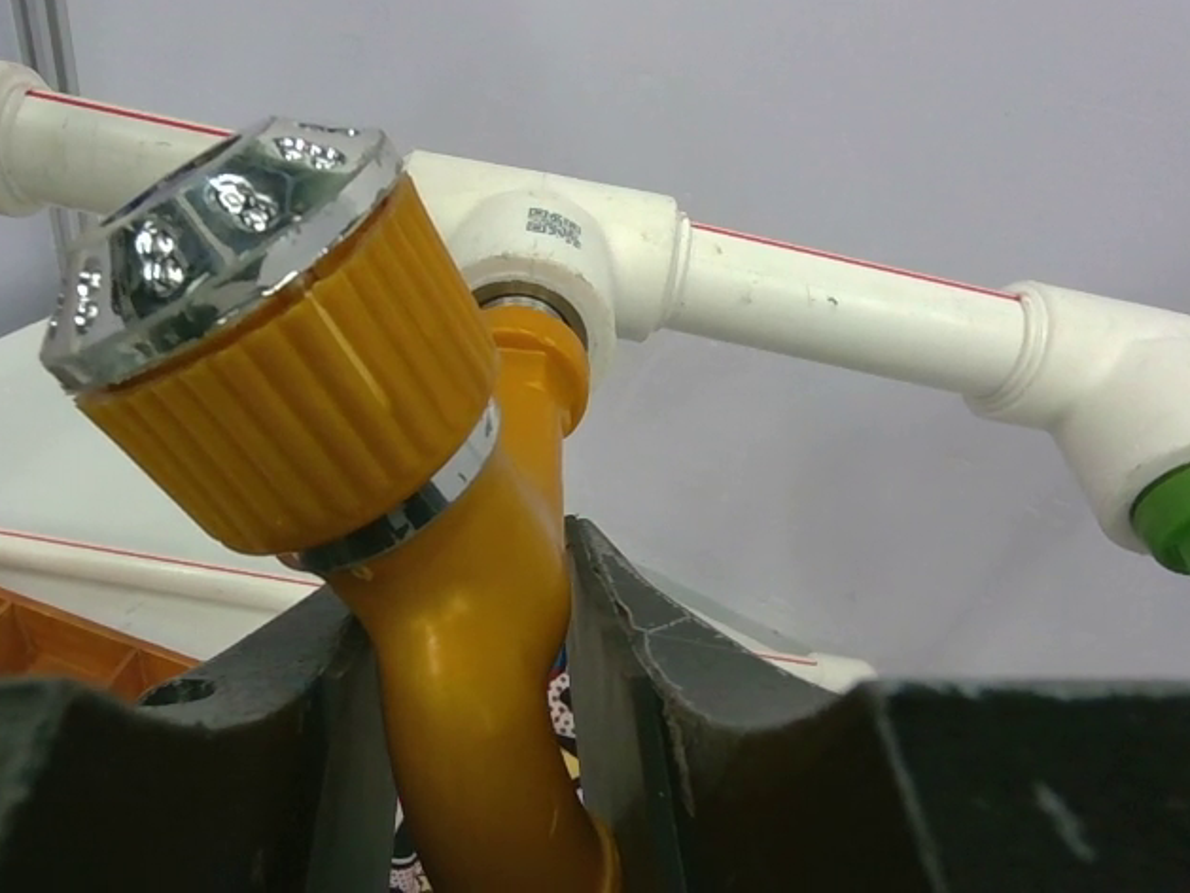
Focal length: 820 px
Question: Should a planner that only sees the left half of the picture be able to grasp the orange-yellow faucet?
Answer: Yes

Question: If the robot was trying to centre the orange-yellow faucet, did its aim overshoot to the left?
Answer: No

